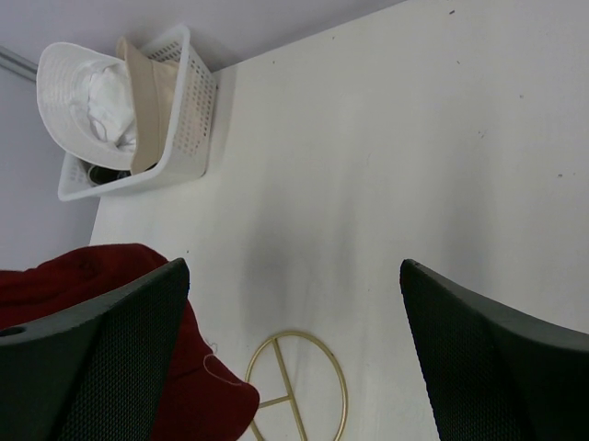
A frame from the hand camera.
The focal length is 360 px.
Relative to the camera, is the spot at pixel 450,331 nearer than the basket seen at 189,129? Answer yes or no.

Yes.

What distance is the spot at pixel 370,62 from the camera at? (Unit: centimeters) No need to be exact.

Approximately 48 centimeters.

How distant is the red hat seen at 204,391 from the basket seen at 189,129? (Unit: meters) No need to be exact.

I'd say 0.45 meters.

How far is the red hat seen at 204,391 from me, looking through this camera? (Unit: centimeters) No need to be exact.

I'd estimate 20 centimeters.

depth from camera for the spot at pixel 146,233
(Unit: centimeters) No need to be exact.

About 67 centimeters.

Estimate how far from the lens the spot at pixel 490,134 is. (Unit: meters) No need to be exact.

It's about 0.37 meters away.

